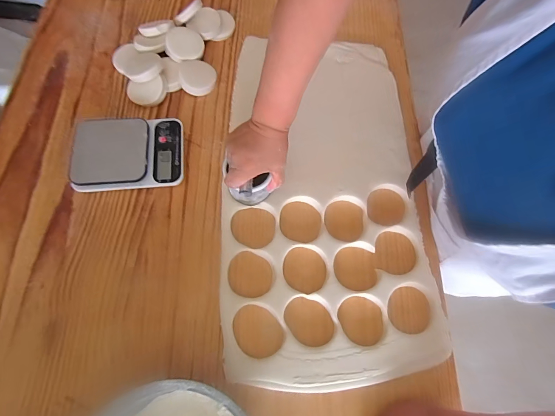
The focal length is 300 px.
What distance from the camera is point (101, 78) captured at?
599 millimetres

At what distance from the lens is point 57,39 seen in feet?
2.013

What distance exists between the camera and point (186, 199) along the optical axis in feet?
1.728

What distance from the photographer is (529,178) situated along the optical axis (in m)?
0.198

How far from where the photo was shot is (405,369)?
0.446 m

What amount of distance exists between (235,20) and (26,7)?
135.0 cm

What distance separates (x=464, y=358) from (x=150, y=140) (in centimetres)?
139.1

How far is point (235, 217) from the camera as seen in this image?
515mm

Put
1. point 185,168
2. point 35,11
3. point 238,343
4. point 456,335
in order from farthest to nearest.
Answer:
1. point 35,11
2. point 456,335
3. point 185,168
4. point 238,343

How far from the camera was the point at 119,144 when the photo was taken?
0.522 m

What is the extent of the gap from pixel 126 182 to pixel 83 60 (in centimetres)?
30.9

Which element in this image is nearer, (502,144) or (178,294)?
(502,144)

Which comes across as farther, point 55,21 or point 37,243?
point 55,21

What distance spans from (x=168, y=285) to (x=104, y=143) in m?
0.268

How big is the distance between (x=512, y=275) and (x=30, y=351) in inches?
23.07

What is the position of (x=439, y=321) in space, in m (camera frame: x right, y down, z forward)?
(0.252, 0.177, 0.467)

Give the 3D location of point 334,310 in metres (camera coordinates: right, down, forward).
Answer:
(0.088, 0.158, 0.461)

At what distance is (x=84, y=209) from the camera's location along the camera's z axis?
507 mm

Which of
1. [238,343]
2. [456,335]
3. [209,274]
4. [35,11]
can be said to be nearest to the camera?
[238,343]

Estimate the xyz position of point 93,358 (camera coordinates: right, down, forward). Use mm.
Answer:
(-259, 212, 424)

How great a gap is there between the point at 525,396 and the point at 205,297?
1351 mm

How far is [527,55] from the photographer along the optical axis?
0.589 feet

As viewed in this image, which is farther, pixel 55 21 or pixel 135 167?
pixel 55 21
